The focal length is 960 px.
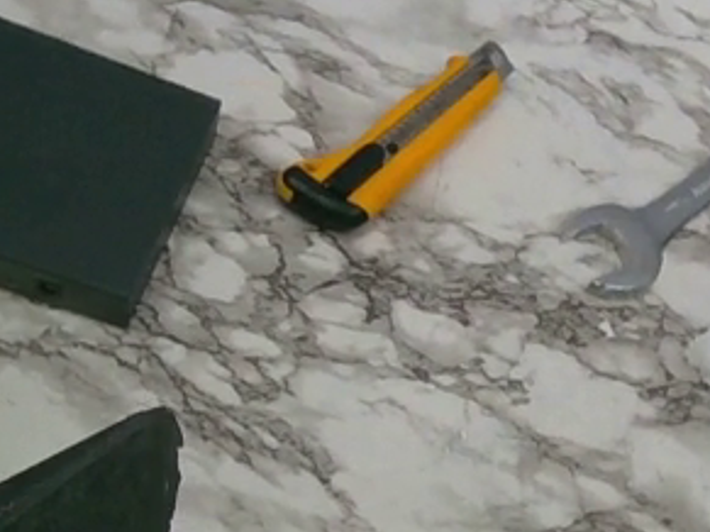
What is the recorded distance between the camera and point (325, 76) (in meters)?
0.461

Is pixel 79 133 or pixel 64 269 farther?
pixel 79 133

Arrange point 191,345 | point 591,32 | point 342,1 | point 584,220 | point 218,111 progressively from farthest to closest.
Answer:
point 591,32
point 342,1
point 584,220
point 218,111
point 191,345

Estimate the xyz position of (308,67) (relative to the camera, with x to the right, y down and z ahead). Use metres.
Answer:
(-0.020, -0.093, 0.462)

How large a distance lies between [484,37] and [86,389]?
0.885 ft

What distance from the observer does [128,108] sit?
0.395m

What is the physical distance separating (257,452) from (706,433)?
0.648 feet

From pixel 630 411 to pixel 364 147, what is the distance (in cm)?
16.3

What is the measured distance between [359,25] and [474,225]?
0.121 meters

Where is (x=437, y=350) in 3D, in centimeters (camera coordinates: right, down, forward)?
(3.5, 3.5, 40.0)

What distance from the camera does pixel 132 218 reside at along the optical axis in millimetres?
371

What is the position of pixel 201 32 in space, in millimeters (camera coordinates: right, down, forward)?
(-68, -106, 458)

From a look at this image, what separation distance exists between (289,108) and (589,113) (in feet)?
0.514

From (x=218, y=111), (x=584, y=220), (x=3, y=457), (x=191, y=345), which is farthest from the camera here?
(x=584, y=220)

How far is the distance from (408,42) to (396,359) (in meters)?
0.176

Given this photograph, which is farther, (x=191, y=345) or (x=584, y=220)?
(x=584, y=220)

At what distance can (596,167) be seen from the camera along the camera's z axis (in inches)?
18.59

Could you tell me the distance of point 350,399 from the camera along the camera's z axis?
1.250 feet

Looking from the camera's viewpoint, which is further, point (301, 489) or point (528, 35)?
point (528, 35)

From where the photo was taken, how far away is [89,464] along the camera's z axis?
0.409 ft

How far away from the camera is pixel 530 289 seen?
1.397 feet

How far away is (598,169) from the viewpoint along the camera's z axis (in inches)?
18.57

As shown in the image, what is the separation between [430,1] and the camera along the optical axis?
0.504 meters
